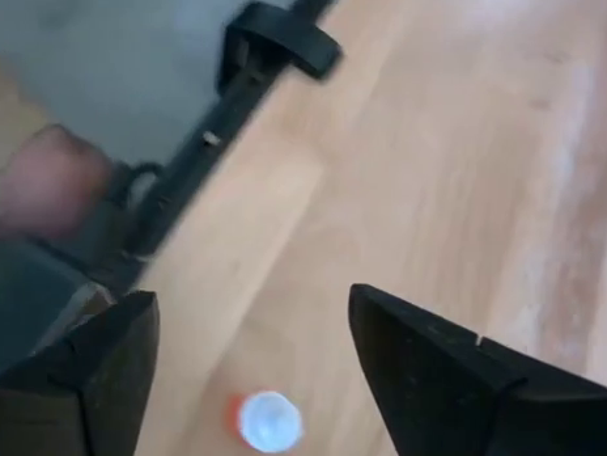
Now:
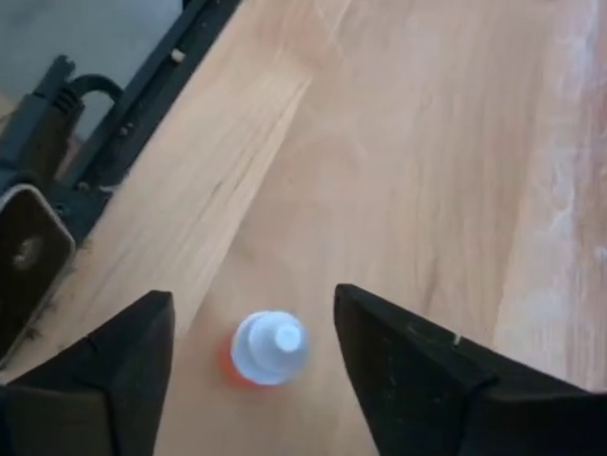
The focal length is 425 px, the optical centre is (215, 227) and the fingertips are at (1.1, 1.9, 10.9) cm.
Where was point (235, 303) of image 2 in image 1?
[244, 371]
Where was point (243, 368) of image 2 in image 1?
[249, 437]
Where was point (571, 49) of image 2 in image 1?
[555, 158]
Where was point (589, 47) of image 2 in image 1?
[571, 158]
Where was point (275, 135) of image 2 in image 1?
[289, 222]
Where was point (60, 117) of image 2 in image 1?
[118, 210]
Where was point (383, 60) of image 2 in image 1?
[390, 158]
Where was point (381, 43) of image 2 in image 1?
[390, 142]
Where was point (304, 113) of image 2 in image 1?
[315, 203]
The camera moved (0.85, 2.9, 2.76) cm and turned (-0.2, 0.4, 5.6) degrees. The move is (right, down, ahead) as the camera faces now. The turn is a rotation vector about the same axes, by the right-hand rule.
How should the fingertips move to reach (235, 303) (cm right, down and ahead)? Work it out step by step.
In image 1: (244, 371)
Lens distortion: small
Without the rotation = (244, 371) rotated by (0.2, -0.4, -5.6) degrees = (255, 366)
Disparity in y = 366 - 303 = 63 px
Pixels from centre = 366 - 227 = 139 px
Depth = (focal length * move down - pixels from centre * move ahead) / disparity = (425 * 2.9 - 139 * 2.76) / 63 = (1232.5 - 383.64) / 63 = 848.86 / 63 = 13.5 cm
Right of the camera = (x - centre x) * depth / focal length = (235 - 215) * 13.5 / 425 = 0.6 cm
Down from the camera = (y - centre y) * depth / focal length = (303 - 227) * 13.5 / 425 = 2.4 cm
Offset = (right, down, depth) - fingertips = (0.6, 2.4, 13.5) - (1.1, 1.9, 10.9) = (-0.5, 0.5, 2.6) cm
Between the fingers? no
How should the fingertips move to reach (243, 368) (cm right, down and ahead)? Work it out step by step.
In image 1: (249, 437)
Lens distortion: small
Without the rotation = (249, 437) rotated by (0.2, -0.4, -5.6) degrees = (266, 431)
Disparity in y = 431 - 368 = 63 px
Pixels from centre = 431 - 227 = 204 px
Depth = (focal length * move down - pixels from centre * move ahead) / disparity = (425 * 2.9 - 204 * 2.76) / 63 = (1232.5 - 563.04) / 63 = 669.46 / 63 = 10.6 cm
Right of the camera = (x - centre x) * depth / focal length = (243 - 215) * 10.6 / 425 = 0.7 cm
Down from the camera = (y - centre y) * depth / focal length = (368 - 227) * 10.6 / 425 = 3.5 cm
Offset = (right, down, depth) - fingertips = (0.7, 3.5, 10.6) - (1.1, 1.9, 10.9) = (-0.4, 1.6, -0.3) cm
Between the fingers? maybe
